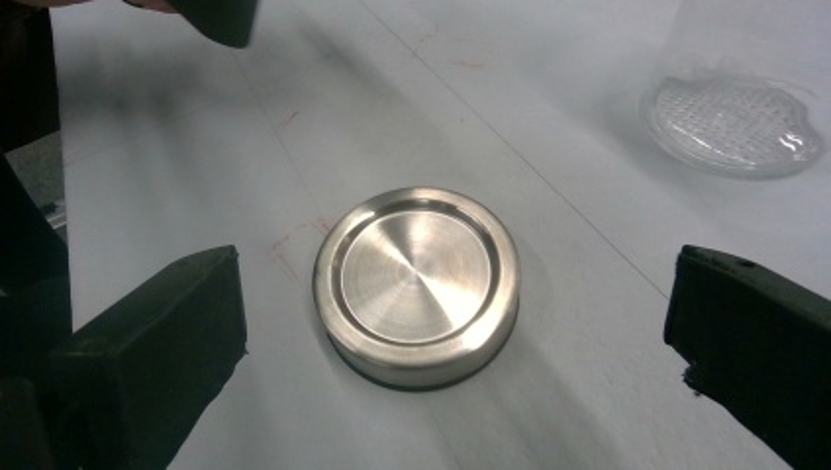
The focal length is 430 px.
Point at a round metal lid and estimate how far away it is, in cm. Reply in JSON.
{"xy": [416, 267], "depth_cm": 14.8}
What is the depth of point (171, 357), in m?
0.063
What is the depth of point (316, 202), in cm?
19.3
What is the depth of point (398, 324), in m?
0.137
